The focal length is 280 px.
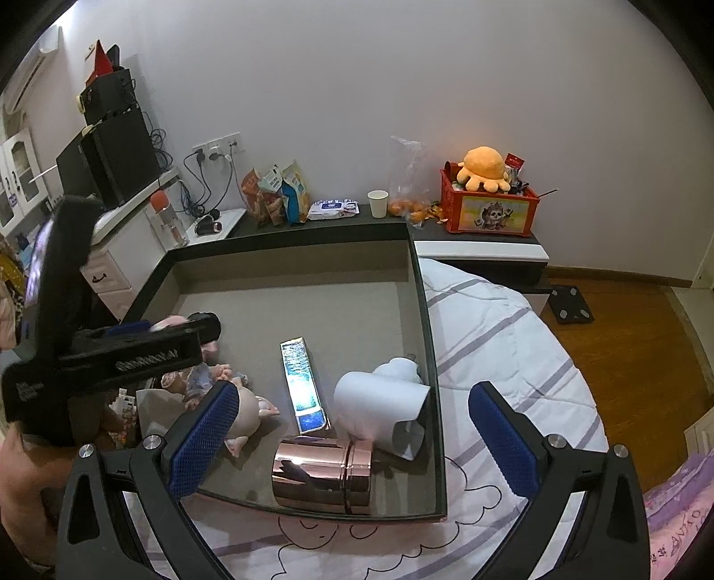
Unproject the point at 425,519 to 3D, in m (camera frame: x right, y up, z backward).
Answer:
(0.033, -0.098, -0.094)

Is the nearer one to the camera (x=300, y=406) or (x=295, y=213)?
(x=300, y=406)

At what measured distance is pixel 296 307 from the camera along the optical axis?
10.39 inches

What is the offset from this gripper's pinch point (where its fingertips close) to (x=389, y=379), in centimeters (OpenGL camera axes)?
(2.0, -0.4, -2.0)

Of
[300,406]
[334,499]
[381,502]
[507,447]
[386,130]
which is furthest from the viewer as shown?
[386,130]

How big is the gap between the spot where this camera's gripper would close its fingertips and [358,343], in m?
0.099

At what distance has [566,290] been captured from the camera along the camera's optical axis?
1128 mm

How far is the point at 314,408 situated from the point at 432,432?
0.079m

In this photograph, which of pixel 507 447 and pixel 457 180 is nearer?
pixel 507 447

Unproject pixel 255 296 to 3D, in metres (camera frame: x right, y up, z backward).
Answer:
(-0.102, 0.010, -0.281)

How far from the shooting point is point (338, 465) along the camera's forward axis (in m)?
0.122

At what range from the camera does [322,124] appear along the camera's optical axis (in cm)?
84.3

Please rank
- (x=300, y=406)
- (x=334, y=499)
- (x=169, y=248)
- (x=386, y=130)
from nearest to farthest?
(x=334, y=499) → (x=300, y=406) → (x=386, y=130) → (x=169, y=248)

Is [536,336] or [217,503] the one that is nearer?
[217,503]

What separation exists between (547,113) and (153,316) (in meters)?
1.291

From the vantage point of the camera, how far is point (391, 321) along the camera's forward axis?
0.240 meters

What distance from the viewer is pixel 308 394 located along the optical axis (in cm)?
18.2

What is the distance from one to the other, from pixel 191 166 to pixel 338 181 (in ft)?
2.227

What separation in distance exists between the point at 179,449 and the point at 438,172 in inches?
43.27

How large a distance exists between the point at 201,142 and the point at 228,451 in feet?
3.975

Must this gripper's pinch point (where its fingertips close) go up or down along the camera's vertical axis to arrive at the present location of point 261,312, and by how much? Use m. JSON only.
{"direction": "up", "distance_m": 0.030}

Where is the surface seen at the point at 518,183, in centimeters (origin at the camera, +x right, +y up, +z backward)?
(59.6, 43.7, -78.2)

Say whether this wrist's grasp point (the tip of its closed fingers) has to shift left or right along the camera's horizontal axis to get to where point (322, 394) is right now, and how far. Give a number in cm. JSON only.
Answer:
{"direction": "left", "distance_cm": 2.3}

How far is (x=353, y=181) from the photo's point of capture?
100.5 cm

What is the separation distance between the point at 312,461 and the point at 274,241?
8.31 inches

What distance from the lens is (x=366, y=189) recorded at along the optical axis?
1023 mm

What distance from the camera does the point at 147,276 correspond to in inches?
34.21
